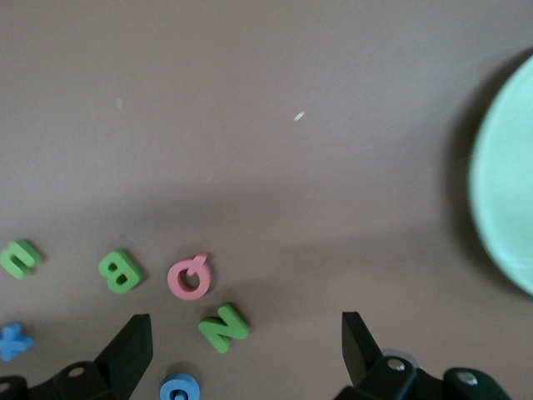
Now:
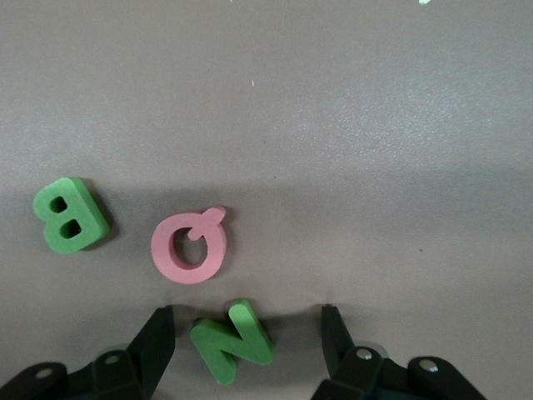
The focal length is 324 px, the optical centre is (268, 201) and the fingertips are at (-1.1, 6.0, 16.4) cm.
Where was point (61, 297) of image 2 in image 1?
[122, 317]
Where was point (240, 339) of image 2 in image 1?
[227, 326]
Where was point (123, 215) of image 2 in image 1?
[149, 265]
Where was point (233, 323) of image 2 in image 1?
[221, 318]
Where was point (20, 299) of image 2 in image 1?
[100, 321]
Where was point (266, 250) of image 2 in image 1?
[234, 273]
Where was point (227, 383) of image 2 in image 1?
[224, 352]
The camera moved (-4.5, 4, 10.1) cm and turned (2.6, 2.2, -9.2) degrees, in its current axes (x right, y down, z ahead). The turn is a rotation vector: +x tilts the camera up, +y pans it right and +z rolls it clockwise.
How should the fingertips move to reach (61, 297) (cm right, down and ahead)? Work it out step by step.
Match in image 1: (122, 317)
Lens distortion: small
Without the rotation = (122, 317) rotated by (-2.6, -2.2, 9.2) degrees = (86, 309)
Parallax in x = 86 - 61 = 25 px
Pixels from centre = 86 - 268 = -182 px
Depth = (focal length · move right - pixels from centre · move ahead) / parallax = (324 · (-4.5) - (-182) · 10.1) / 25 = (-1458 - (-1838.2)) / 25 = 380.2 / 25 = 15.2 cm
Right of the camera ≈ -9.9 cm
Down from the camera ≈ 4.6 cm
From the fingertips = (right, down, depth) - fingertips = (-9.9, 4.6, 15.2) - (-1.1, 6.0, 16.4) = (-8.8, -1.4, -1.2) cm
Would the fingertips close on that exact spot? no
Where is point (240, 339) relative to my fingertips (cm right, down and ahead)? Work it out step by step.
Match in image 1: (227, 326)
Lens distortion: small
Without the rotation = (227, 326) rotated by (-2.6, -2.2, 9.2) degrees = (192, 335)
Parallax in x = 192 - 240 = -48 px
Pixels from centre = 192 - 268 = -76 px
Depth = (focal length · move right - pixels from centre · move ahead) / parallax = (324 · (-4.5) - (-76) · 10.1) / (-48) = (-1458 - (-767.6)) / (-48) = -690.4 / (-48) = 14.4 cm
Right of the camera = (x - centre x) · depth / focal length = (240 - 268) · 14.4 / 324 = -1.2 cm
Down from the camera = (y - centre y) · depth / focal length = (339 - 201) · 14.4 / 324 = 6.1 cm
From the fingertips = (right, down, depth) - fingertips = (-1.2, 6.1, 14.4) - (-1.1, 6.0, 16.4) = (-0.1, 0.1, -2.0) cm
Would the fingertips close on that exact spot? yes
